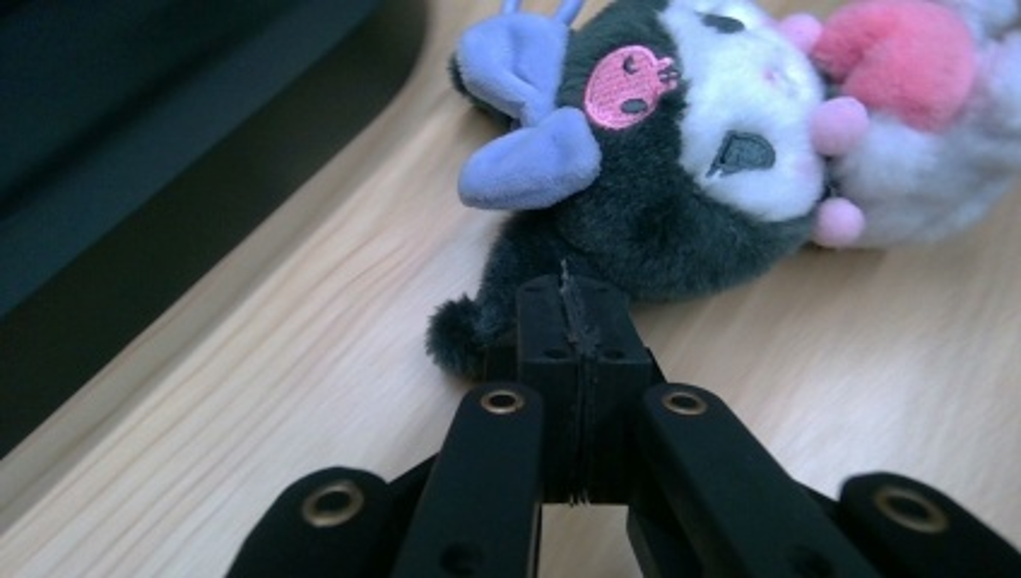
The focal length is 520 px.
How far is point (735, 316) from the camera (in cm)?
13.0
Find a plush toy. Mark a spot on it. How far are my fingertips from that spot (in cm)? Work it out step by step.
Where the fingertips would meet: at (555, 324), depth: about 11.4 cm
Plush toy: at (653, 172), depth: about 10.2 cm
Forward = object depth - fingertip depth = 10.2 - 11.4 = -1.2 cm
Right of the fingertips: about 1.8 cm
Down from the fingertips: about -3.0 cm
Straight-line distance = sqrt(forward^2 + right^2 + down^2) = sqrt((-1.2)^2 + 1.8^2 + (-3.0)^2) = 3.7 cm
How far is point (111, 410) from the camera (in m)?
0.124
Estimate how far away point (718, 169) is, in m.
0.100
